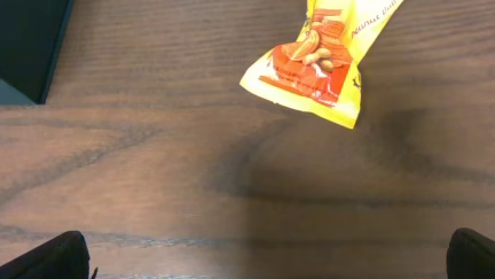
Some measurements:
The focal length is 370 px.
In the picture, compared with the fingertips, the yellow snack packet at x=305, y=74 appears higher.
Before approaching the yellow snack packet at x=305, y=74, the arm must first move 22 mm to the right and 13 mm up.
